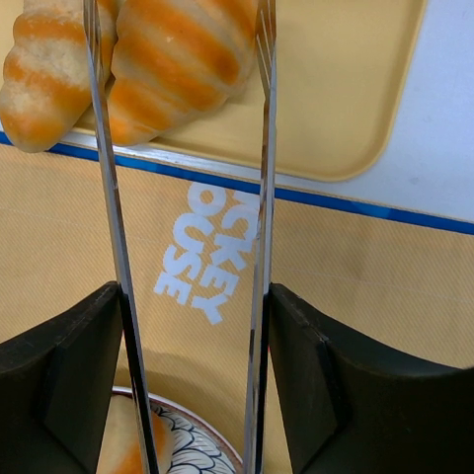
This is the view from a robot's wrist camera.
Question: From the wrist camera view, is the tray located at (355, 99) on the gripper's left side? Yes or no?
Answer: No.

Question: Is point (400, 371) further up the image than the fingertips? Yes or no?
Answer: No.

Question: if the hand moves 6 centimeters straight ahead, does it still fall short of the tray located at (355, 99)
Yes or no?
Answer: Yes.

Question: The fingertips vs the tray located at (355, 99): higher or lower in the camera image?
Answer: Lower.

